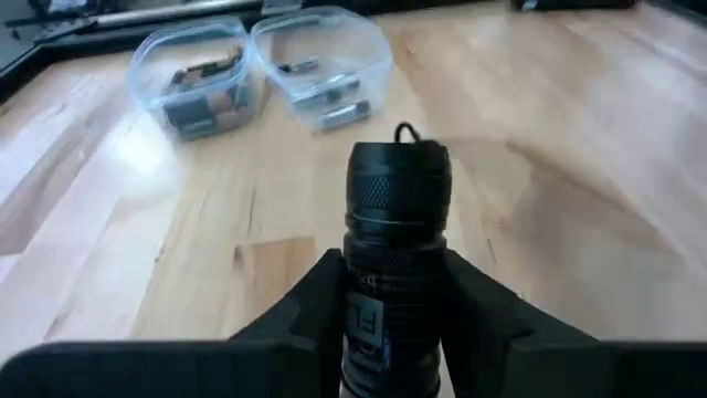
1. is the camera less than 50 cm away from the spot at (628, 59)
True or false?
true
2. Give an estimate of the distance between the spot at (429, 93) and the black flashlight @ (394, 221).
About 25.4 cm, straight-line.
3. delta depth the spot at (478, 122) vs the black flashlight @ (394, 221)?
I'd say 19.2 cm.
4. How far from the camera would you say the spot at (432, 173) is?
8.2 cm, roughly.
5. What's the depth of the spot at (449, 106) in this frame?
Approximately 29.3 cm.
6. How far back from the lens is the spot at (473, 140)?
It's about 25.8 cm away.
